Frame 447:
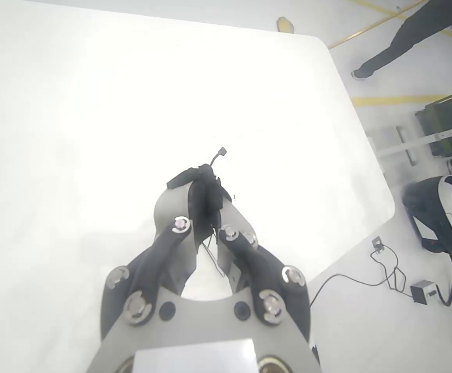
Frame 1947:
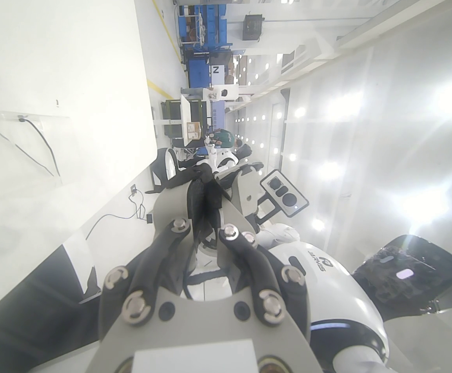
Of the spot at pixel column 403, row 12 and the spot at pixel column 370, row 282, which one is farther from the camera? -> the spot at pixel column 403, row 12
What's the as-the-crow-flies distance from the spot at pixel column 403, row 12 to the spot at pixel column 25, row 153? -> 505.3 cm
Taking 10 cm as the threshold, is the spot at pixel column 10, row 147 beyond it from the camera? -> yes
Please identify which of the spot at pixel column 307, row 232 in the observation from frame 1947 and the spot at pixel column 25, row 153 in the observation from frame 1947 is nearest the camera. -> the spot at pixel column 25, row 153 in the observation from frame 1947
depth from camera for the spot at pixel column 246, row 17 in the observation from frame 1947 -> 438.3 cm
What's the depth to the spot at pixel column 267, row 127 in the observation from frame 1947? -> 670.6 cm
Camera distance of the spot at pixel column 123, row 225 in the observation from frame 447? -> 23.6 cm
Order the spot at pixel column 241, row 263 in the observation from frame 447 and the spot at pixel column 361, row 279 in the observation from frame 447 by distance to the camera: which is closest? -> the spot at pixel column 241, row 263 in the observation from frame 447
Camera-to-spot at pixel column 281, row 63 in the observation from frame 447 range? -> 48.2 cm
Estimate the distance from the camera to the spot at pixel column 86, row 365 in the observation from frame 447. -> 18.9 cm
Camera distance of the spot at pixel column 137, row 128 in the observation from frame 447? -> 27.3 cm
